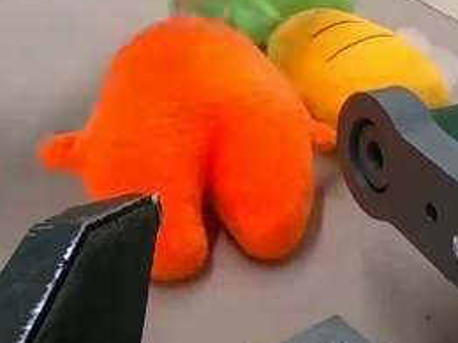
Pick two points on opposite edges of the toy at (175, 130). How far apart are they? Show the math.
Real size ≈ 10.3 cm
Edges: (112, 63), (290, 253)
Size in pixels = √((290 − 112)² + (253 − 63)²) = 260 px
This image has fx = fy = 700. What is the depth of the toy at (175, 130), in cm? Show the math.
Depth = focal length × real size ÷ size in pixels = 700 × 10.3 ÷ 260 = 27.7 cm
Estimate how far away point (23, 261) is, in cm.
7.0
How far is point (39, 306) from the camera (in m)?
0.064
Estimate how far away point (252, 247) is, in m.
0.253
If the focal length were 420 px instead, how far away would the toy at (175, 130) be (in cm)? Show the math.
Depth = focal length × real size ÷ size in pixels = 420 × 10.3 ÷ 260 = 16.6 cm
